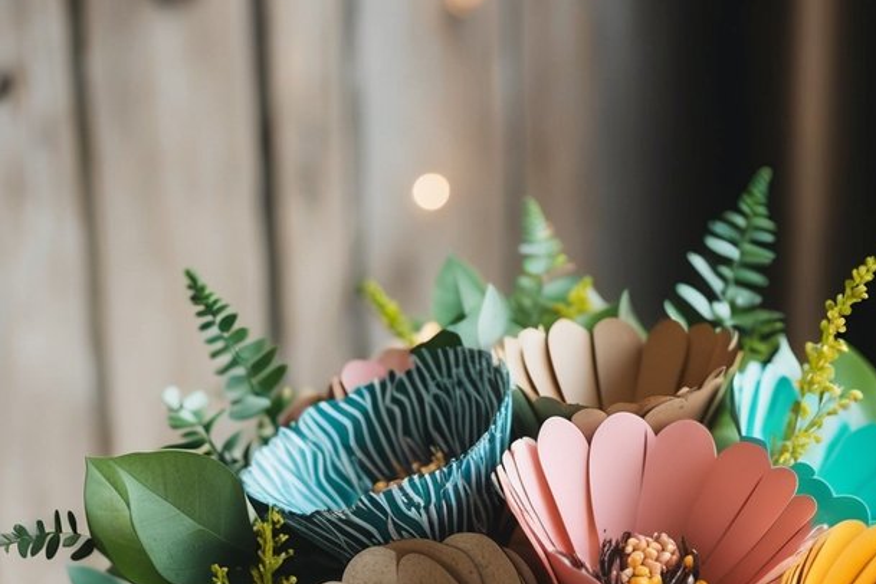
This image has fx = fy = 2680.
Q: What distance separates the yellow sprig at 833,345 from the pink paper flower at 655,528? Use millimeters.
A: Roughly 80mm.
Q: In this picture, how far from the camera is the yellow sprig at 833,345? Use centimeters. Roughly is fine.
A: Roughly 84cm.
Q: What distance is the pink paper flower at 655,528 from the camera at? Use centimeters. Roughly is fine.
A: Roughly 84cm.
